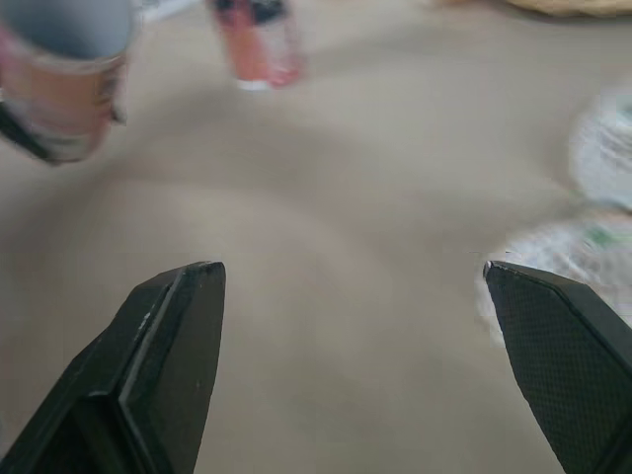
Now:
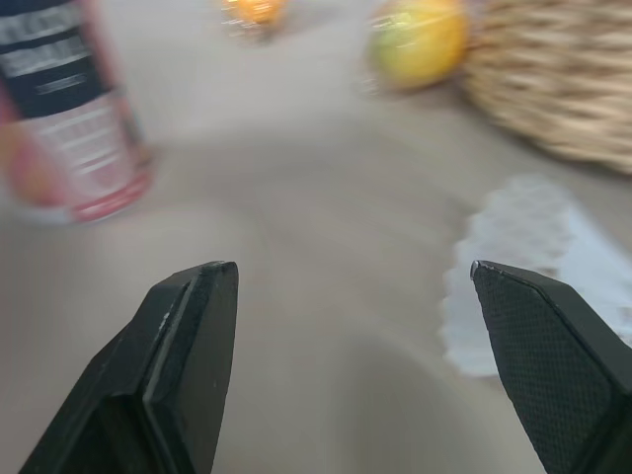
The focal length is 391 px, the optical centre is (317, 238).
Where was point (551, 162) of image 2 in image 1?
[537, 22]
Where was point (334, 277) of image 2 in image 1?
[399, 86]
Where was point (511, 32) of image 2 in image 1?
out of view
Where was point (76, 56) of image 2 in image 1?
out of view
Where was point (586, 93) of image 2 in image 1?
out of view
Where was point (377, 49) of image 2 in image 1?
out of view
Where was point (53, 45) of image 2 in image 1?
out of view
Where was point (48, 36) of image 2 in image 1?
out of view
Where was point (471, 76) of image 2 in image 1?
out of view
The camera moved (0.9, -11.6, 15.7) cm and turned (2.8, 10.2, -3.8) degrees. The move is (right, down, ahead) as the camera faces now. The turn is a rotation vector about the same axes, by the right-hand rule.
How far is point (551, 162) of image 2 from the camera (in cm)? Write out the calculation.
Same point in image 1: (537, 22)
Lens distortion: small
Without the rotation = (537, 22) rotated by (-2.8, -10.2, 3.8) degrees = (461, 73)
Shift in x = 461 - 551 = -90 px
Pixels from centre = 461 - 317 = 144 px
Depth = (focal length · move right - pixels from centre · move ahead) / shift = (391 · 0.9 - 144 · 15.7) / (-90) = (351.9 - 2260.8) / (-90) = -1908.9 / (-90) = 21.2 cm
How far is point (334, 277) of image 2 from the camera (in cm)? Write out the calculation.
Same point in image 1: (399, 86)
Lens distortion: small
Without the rotation = (399, 86) rotated by (-2.8, -10.2, 3.8) degrees = (336, 114)
Shift in y = 114 - 277 = -163 px
Pixels from centre = 114 - 238 = -124 px
Depth = (focal length · move down - pixels from centre · move ahead) / shift = (391 · (-11.6) - (-124) · 15.7) / (-163) = (-4535.6 - (-1946.8)) / (-163) = -2588.8 / (-163) = 15.9 cm
